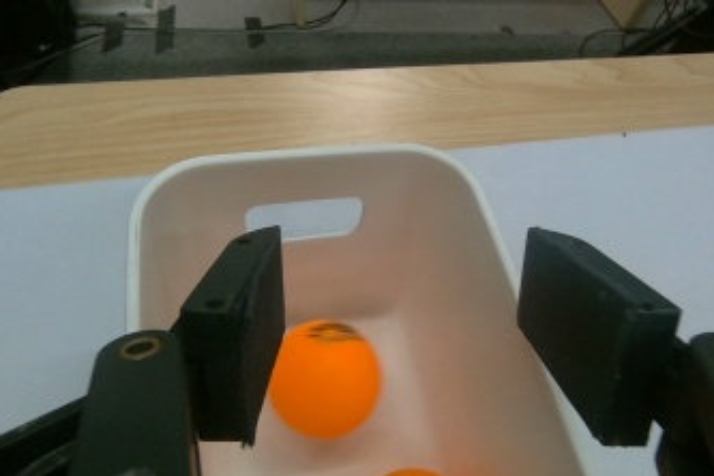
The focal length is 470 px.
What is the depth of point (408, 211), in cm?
16.4
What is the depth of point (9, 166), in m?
0.262
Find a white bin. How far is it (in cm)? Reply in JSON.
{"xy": [410, 275], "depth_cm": 19.1}
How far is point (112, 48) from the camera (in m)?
1.355
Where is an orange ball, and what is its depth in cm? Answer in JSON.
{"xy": [326, 380], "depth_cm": 16.3}
